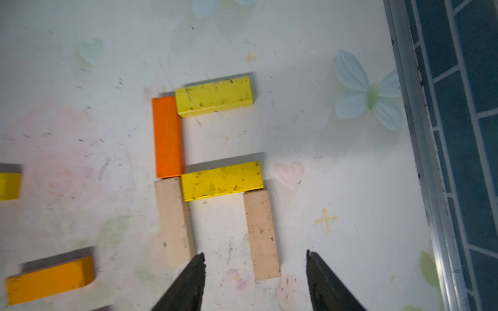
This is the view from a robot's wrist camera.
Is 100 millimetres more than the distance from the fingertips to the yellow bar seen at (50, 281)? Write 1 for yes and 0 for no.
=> 0
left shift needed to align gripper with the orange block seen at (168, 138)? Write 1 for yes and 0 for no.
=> 1
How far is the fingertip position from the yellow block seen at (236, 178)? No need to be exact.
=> About 109 millimetres straight-line.
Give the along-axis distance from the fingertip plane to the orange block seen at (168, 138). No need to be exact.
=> Roughly 128 millimetres.
